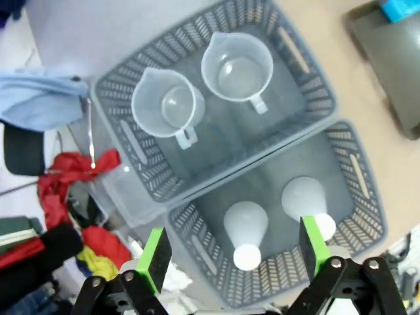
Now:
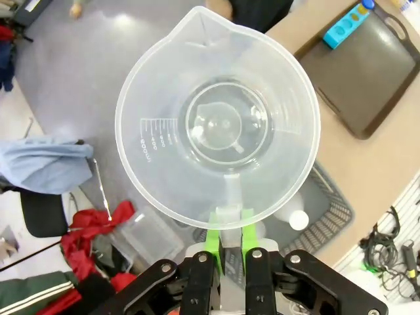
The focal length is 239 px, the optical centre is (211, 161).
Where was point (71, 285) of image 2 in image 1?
[34, 233]
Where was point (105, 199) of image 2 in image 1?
[91, 144]
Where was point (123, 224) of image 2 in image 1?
[106, 173]
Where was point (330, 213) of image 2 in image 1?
[352, 221]
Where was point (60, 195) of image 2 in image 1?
[42, 133]
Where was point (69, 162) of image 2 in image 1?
[59, 97]
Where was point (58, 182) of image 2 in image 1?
[43, 118]
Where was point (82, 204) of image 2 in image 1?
[67, 145]
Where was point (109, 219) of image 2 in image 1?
[93, 166]
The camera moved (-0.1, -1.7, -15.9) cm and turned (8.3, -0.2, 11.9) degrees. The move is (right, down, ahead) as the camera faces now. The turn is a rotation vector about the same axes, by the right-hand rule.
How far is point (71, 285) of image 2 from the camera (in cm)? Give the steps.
Same point in image 1: (34, 233)
Lens distortion: too large to triangulate
Depth ≈ 90.0 cm
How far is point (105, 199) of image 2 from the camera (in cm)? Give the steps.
Same point in image 1: (91, 144)
Lens distortion: too large to triangulate
Depth ≈ 160.6 cm
